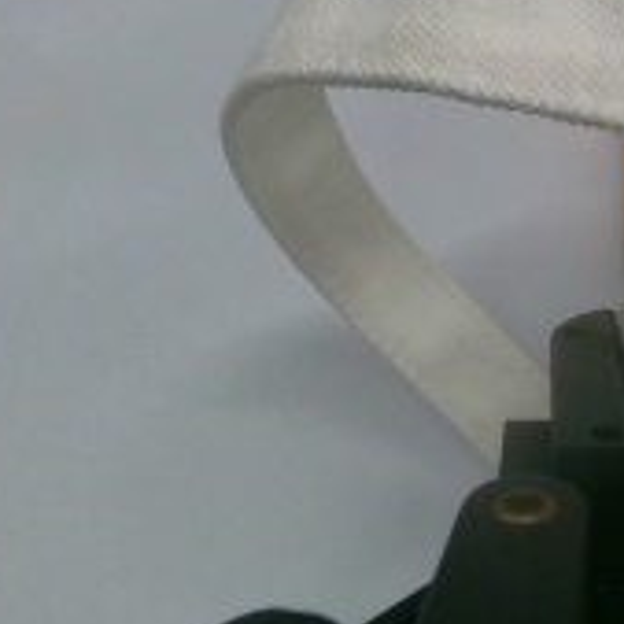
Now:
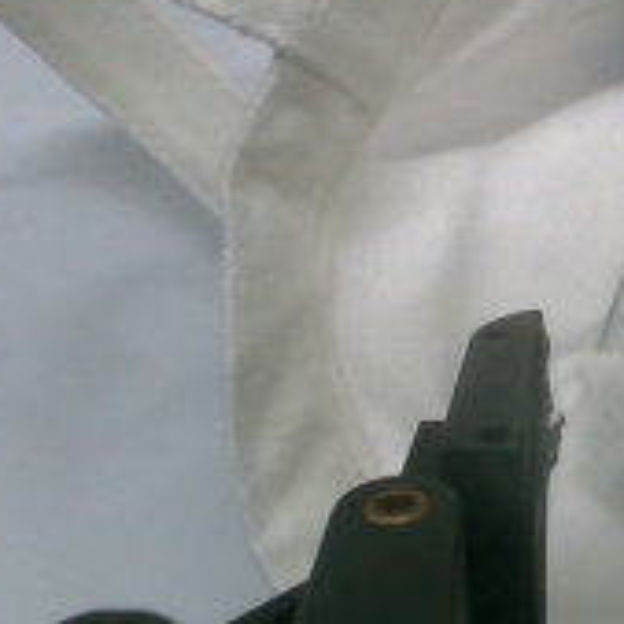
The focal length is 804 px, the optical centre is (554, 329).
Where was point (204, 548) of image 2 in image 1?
out of view
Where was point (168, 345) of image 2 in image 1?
[382, 473]
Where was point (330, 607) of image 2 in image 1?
on the gripper
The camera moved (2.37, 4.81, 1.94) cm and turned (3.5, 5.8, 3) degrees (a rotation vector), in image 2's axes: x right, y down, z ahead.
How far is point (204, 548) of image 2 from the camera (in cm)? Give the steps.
Same point in image 1: out of view, so can't triangulate
Depth by eye ≈ 16.6 cm
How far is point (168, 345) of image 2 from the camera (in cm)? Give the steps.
Same point in image 1: (382, 473)
Lens distortion: small
Without the rotation = (382, 473) rotated by (-3.5, -5.8, -3) degrees = (301, 540)
Shift in y = 540 - 345 = 195 px
Pixels from centre = 540 - 329 = 211 px
Depth = (focal length · move down - pixels from centre · move ahead) / shift = (804 · 4.81 - 211 · 1.94) / 195 = (3867.24 - 409.34) / 195 = 3457.9 / 195 = 17.7 cm
